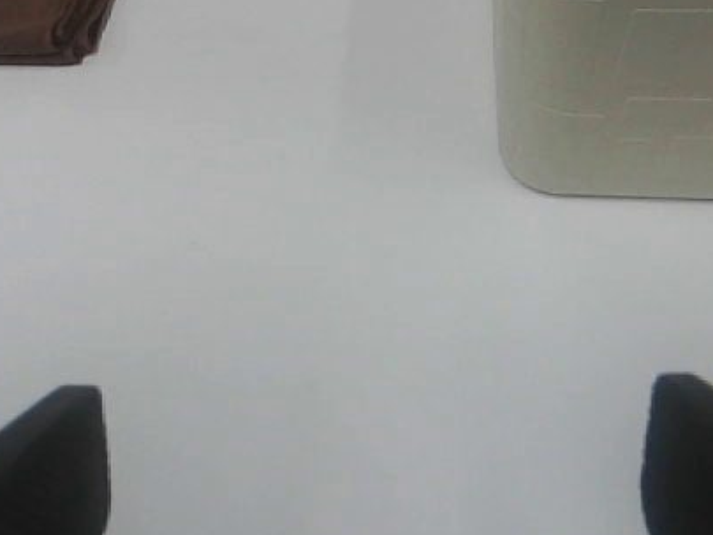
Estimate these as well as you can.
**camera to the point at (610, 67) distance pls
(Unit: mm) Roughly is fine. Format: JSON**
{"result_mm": 375}

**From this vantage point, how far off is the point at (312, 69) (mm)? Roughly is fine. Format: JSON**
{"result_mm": 522}

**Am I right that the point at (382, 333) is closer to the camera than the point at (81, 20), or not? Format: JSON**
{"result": true}

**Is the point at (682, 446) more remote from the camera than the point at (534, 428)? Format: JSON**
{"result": false}

